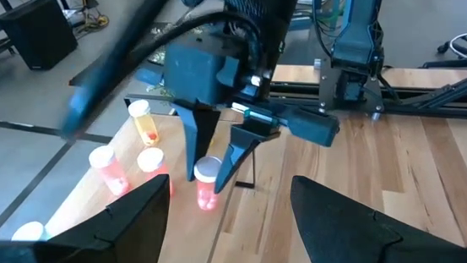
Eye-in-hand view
- Tell me whether the jaws would still fall short of the white cap seen at (208, 164) once pushed 400 millimeters along their axis. Return a boolean.
- false
- does the gripper need to shift left to line up with the white cap seen at (208, 164)
Return a boolean.
- true
